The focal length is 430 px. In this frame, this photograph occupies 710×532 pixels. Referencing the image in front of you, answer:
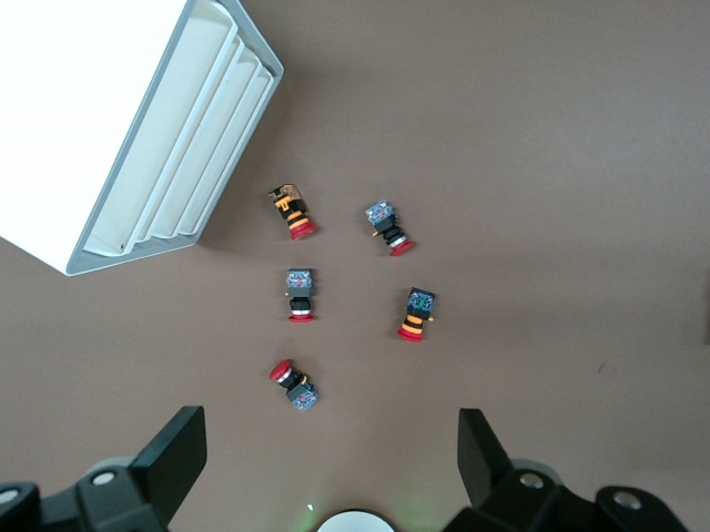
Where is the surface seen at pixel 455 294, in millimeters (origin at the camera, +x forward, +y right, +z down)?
(654, 147, 36)

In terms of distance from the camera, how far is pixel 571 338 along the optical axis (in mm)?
659

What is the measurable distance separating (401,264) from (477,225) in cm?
12.7

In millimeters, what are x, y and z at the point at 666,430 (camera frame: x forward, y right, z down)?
(679, 490, 255)

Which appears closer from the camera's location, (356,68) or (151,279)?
(356,68)

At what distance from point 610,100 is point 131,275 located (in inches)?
29.72

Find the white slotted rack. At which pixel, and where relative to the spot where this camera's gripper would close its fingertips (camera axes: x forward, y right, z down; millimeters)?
(166, 143), offset (248, -174, -185)

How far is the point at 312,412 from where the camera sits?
2.272 feet

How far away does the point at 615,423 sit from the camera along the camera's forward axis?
679 millimetres

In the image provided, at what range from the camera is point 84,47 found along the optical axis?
0.34 m

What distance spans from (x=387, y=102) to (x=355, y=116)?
0.164 ft

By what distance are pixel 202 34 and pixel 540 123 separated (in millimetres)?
463

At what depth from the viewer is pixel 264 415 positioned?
2.283 feet

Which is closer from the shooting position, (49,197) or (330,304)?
(49,197)

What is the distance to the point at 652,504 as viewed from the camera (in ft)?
0.31

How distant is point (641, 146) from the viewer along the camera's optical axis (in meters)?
0.61

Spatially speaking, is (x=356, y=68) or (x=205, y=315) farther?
(x=205, y=315)

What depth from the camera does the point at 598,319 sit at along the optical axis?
0.65m
